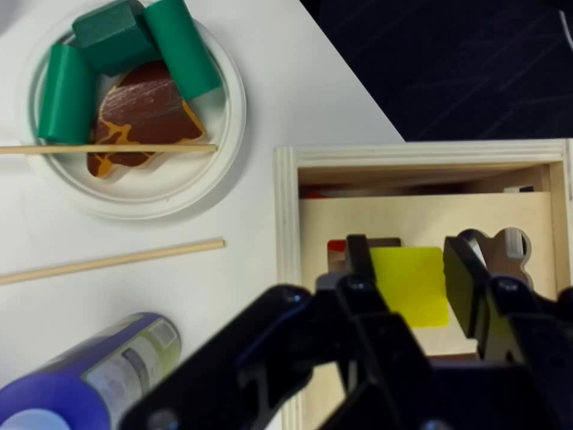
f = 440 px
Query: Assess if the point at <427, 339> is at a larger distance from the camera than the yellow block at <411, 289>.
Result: yes
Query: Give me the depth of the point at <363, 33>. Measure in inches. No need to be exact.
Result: 45 inches
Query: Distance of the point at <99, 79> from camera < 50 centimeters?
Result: yes
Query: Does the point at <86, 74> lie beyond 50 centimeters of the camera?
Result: no
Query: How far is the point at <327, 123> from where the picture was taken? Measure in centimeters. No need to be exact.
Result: 33 centimeters
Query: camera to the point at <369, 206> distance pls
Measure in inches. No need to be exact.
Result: 7 inches
